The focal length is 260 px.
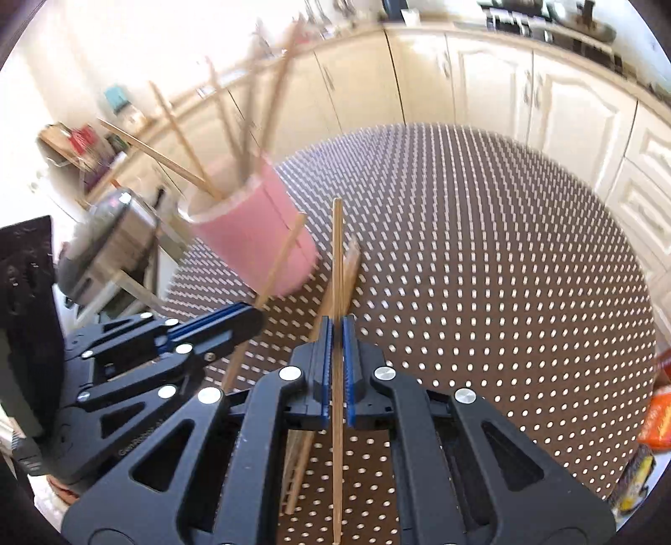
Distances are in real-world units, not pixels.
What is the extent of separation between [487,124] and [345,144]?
941 mm

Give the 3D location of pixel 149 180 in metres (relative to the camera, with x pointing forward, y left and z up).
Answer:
(0.884, 0.827, 0.353)

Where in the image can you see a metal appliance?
[113, 239]

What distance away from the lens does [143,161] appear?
82.0cm

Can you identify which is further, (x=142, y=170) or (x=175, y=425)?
(x=142, y=170)

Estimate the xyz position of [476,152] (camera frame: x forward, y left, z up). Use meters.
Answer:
(0.281, -0.179, 0.140)

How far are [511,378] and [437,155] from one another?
0.27 m

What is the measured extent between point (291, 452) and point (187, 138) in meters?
1.15

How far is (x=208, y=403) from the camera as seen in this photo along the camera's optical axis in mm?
61

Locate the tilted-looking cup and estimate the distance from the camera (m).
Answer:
[260, 239], 0.175 m

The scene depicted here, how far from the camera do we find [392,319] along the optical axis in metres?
0.19

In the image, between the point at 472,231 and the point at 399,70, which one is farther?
the point at 399,70

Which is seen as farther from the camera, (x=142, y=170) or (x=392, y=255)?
(x=142, y=170)

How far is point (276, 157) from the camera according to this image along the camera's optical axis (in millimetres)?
1149

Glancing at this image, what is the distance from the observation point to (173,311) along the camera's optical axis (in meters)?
0.26

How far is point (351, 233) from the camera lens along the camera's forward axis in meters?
0.26

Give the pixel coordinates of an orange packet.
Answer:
(659, 419)

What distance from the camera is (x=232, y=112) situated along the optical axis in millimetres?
904

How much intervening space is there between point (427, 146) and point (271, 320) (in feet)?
0.94

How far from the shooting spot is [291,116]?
3.456 ft
